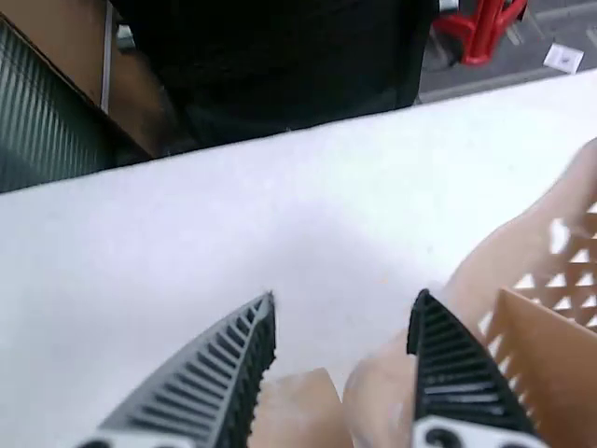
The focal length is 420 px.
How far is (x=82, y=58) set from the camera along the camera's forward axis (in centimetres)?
95.8

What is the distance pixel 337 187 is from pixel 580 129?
0.703ft

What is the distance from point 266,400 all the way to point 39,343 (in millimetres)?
189

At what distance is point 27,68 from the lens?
85.4 centimetres

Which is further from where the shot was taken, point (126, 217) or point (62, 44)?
point (62, 44)

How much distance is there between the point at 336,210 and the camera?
357 millimetres

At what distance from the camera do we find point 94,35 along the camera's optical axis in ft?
3.362

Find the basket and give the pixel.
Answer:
[560, 243]

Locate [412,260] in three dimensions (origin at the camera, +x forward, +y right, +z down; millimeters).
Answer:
(331, 90, 30)

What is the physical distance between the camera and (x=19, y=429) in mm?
309

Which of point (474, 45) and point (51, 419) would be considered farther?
point (474, 45)

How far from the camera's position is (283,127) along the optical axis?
29.16 inches

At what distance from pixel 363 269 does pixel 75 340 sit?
234 mm

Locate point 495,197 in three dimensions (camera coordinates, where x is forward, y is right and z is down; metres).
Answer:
(0.345, 0.161, -0.021)

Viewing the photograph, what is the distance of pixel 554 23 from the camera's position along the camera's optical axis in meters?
1.352

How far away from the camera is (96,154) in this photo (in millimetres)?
1042

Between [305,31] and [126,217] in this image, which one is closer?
[126,217]

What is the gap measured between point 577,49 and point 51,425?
159.3cm
